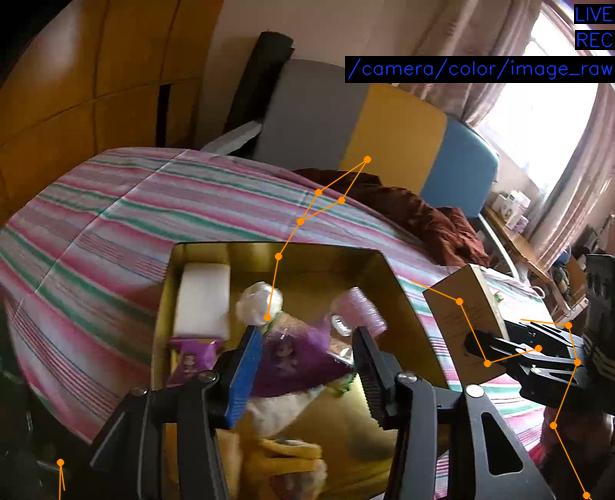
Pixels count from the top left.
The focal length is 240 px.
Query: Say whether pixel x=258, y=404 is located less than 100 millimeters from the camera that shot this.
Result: no
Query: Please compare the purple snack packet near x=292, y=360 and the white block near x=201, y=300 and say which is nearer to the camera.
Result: the purple snack packet
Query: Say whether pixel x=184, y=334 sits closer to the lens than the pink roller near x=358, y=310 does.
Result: yes
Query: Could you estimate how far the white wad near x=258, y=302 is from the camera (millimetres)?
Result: approximately 232 millimeters
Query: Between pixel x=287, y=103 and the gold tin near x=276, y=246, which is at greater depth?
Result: pixel x=287, y=103
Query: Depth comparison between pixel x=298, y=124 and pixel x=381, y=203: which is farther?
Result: pixel x=298, y=124
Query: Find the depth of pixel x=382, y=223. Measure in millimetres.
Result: approximately 495 millimeters
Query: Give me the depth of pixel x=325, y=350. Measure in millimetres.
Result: approximately 108 millimeters
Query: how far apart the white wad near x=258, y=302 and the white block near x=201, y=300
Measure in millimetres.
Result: approximately 66 millimeters
